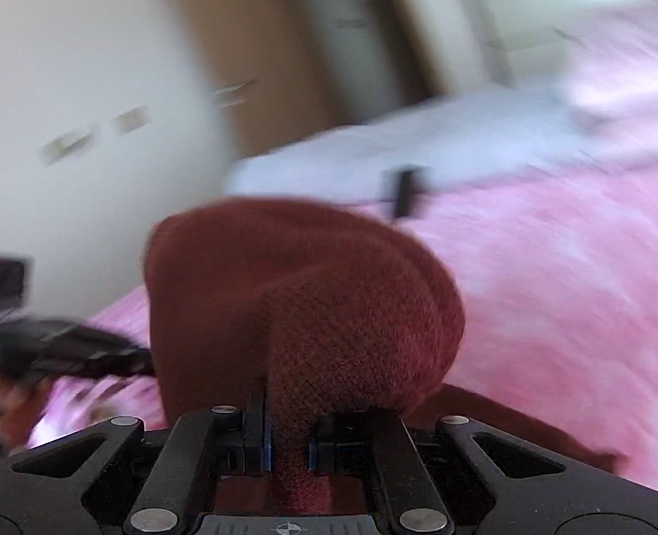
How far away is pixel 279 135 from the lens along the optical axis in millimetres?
2199

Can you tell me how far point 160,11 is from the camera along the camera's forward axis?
176.7 cm

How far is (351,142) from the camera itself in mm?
1127

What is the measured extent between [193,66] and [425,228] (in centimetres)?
159.7

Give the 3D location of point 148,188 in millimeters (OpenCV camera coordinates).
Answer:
(-728, -328, 1779)

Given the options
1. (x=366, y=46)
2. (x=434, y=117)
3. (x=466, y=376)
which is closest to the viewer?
(x=466, y=376)

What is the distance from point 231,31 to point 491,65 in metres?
1.265

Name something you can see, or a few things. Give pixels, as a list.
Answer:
- brown door (290, 19)

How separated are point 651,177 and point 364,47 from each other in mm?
2718

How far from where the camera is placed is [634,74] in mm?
643

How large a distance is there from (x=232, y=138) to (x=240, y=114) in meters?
0.123

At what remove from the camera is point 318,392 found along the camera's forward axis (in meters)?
0.103

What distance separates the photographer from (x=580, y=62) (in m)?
0.720

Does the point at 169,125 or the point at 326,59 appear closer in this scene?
the point at 169,125

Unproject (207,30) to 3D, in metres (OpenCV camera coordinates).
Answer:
(-0.540, -1.105, 1.904)

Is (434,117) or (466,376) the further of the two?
(434,117)

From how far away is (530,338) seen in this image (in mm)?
408

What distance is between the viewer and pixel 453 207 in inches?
32.32
